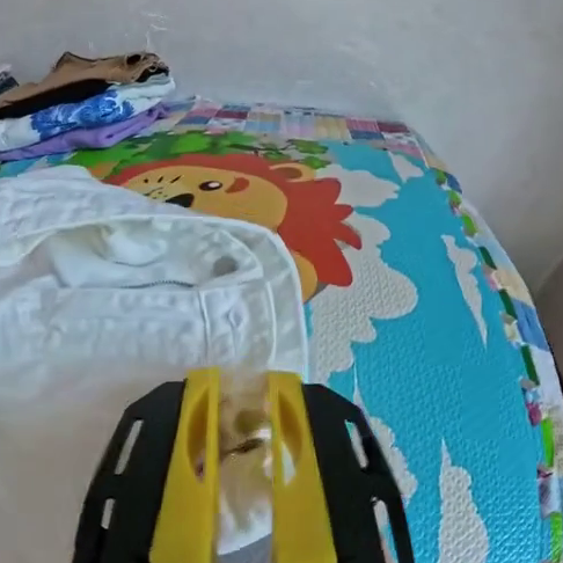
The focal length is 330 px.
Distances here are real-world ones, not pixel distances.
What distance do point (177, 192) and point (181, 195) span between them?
12 millimetres

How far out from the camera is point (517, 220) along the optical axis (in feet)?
4.480

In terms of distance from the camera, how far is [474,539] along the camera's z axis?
0.201 metres

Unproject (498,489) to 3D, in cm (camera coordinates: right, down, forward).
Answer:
(22.1, 18.1, 23.6)

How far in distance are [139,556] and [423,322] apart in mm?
391

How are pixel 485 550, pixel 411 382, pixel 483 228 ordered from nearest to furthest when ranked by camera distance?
pixel 485 550 → pixel 411 382 → pixel 483 228

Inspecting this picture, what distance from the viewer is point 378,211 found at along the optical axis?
0.564 metres

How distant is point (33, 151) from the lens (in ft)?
2.459

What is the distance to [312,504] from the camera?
6.1 centimetres

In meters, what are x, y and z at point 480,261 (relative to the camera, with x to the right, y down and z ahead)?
(0.329, -0.051, 0.504)

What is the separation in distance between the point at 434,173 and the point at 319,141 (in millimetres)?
294

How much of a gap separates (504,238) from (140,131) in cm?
158.6

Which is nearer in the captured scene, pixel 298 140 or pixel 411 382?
pixel 411 382

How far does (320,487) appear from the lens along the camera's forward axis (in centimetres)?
6.6

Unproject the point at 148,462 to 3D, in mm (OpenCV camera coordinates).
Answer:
(-33, 43, 67)

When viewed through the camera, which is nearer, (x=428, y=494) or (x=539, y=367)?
(x=428, y=494)

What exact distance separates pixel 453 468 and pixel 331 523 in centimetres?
27.0

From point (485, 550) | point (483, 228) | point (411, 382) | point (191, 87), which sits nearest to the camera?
point (485, 550)

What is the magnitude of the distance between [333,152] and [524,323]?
553 mm

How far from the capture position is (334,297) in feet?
1.288

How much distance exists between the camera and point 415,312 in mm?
391

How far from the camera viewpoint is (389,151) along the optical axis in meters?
0.837

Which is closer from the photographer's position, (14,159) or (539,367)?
(539,367)
